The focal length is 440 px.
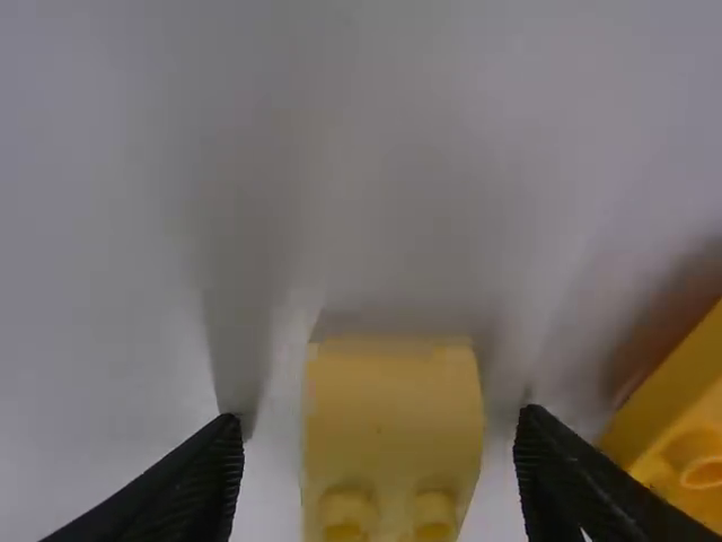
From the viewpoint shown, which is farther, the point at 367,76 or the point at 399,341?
the point at 399,341

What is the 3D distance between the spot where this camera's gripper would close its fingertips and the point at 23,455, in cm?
8.3

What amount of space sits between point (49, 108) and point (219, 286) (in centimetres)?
3.6

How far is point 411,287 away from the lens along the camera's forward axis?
82 millimetres

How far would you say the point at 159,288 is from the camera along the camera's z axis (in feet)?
0.261

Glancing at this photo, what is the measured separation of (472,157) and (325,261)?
0.030 m

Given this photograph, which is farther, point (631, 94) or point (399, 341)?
point (399, 341)

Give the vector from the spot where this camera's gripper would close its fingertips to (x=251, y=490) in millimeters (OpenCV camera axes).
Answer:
(-32, 22, 20)

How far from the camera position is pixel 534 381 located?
9.7cm

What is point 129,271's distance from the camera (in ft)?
0.254

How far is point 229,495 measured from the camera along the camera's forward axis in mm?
85

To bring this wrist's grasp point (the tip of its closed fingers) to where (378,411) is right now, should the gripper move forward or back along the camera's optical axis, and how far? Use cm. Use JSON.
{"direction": "back", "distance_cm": 1.8}

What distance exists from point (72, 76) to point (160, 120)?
0.48 inches

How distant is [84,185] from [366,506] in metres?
0.072

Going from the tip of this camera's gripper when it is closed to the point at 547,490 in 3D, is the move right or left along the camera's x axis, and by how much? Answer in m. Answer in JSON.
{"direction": "right", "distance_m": 0.030}

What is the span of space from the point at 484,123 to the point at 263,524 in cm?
11.9

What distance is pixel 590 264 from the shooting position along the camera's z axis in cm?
8.2

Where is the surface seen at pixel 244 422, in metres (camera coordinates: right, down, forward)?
(-0.029, 0.034, 0.100)

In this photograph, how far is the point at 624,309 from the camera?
8.8cm

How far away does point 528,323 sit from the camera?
0.088 m

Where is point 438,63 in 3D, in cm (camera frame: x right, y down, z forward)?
(1.0, -3.0, 6.2)

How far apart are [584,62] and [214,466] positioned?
0.285 ft

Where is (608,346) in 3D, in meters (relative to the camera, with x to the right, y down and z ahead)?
(0.050, 0.015, 0.093)

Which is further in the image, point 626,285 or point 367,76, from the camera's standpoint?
point 626,285

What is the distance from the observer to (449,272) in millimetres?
81
